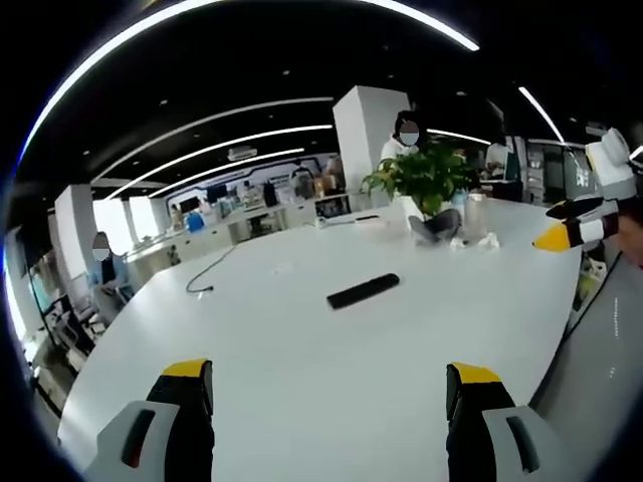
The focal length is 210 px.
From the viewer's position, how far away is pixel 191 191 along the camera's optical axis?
4.59 meters

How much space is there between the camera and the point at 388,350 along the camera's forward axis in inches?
10.10

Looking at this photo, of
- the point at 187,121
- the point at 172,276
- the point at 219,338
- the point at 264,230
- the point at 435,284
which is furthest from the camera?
the point at 264,230

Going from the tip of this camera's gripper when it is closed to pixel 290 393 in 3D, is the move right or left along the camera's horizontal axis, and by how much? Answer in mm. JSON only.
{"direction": "left", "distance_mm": 48}

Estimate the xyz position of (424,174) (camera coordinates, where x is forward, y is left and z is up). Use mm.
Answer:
(554, -273, 253)

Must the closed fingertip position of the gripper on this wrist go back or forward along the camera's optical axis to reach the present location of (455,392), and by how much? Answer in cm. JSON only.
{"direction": "back", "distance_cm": 5.4}

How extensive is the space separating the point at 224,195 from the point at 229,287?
17.057 ft

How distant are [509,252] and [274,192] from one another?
11.510 ft

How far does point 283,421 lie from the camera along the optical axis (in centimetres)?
17.7

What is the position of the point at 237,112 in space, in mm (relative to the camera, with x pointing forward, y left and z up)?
(2948, 1763, 2712)

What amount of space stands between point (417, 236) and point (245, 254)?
2.178ft

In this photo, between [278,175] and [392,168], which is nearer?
[392,168]

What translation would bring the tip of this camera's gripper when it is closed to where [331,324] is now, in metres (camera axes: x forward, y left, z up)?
(0.210, 0.000, -0.056)

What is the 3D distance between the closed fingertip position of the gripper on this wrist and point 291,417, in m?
0.14

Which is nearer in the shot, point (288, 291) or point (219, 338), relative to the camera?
point (219, 338)

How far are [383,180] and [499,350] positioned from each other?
2.000ft

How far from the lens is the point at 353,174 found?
144.04 inches

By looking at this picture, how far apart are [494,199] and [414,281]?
4.214ft

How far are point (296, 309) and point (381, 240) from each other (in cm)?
40.6

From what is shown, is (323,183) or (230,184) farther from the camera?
(230,184)

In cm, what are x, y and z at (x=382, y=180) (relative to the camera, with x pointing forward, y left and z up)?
(66.6, -16.6, 26.6)

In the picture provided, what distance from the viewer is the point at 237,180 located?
4908 millimetres

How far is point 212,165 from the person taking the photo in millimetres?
4572

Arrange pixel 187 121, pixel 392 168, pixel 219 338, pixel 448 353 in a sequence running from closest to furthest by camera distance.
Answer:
pixel 448 353 → pixel 219 338 → pixel 392 168 → pixel 187 121

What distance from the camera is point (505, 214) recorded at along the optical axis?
753 mm

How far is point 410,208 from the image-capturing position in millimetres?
699

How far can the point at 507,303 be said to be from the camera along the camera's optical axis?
0.27 metres
